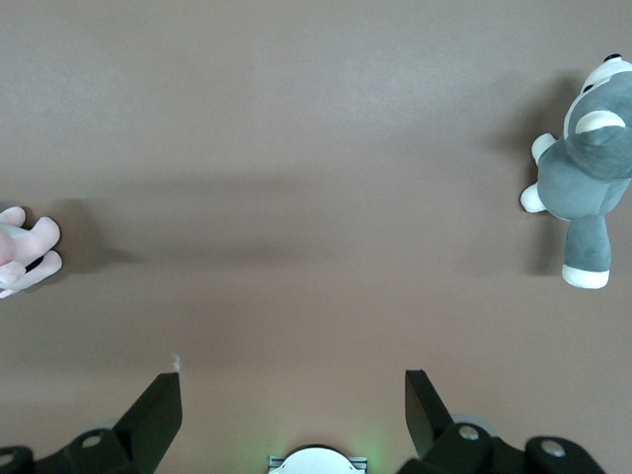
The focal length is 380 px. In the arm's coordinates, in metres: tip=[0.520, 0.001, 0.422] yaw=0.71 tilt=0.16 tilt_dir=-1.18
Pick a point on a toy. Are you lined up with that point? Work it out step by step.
Toy: pixel (585, 167)
Spot straight below the gripper: (322, 202)
Offset right in the image ≈ 0.312 m
Offset up in the image ≈ 0.059 m
Image right, in the arm's axes = (cos(yaw), sin(yaw)) = (cos(0.71), sin(0.71)) = (0.758, 0.652)
Image up, in the arm's axes = (-sin(yaw), cos(yaw)) = (-0.652, 0.758)
Move = offset right · image right + offset up · image up = 0.312 · (0.758, 0.652) + 0.059 · (-0.652, 0.758) = (0.198, 0.248) m
Goal = tip + move = (0.520, 0.001) + (0.198, 0.248) = (0.718, 0.249) m
Length of the move = √(0.198² + 0.248²) = 0.317 m
Lined up (within 0.02 m)? 0.317 ≥ 0.02, so no
